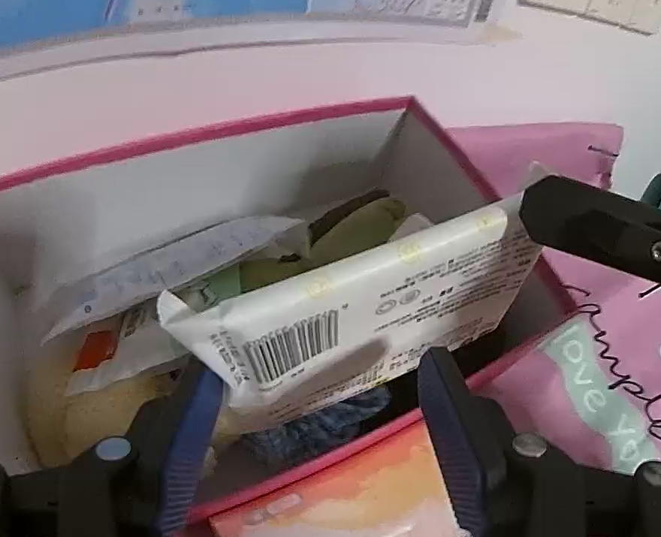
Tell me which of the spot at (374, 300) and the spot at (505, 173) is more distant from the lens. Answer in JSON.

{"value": "spot at (505, 173)"}

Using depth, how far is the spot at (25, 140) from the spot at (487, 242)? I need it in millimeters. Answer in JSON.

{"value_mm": 259}

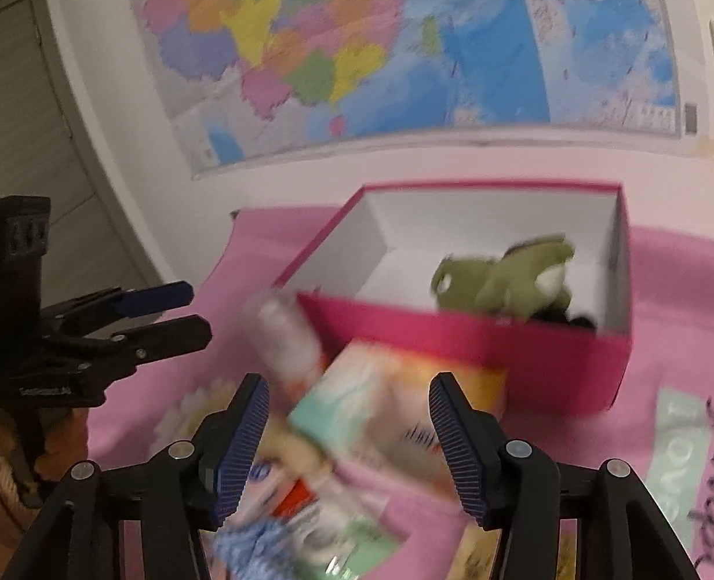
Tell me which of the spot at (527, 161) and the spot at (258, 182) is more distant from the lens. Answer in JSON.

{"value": "spot at (258, 182)"}

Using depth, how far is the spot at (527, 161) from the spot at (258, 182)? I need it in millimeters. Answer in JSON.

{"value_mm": 478}

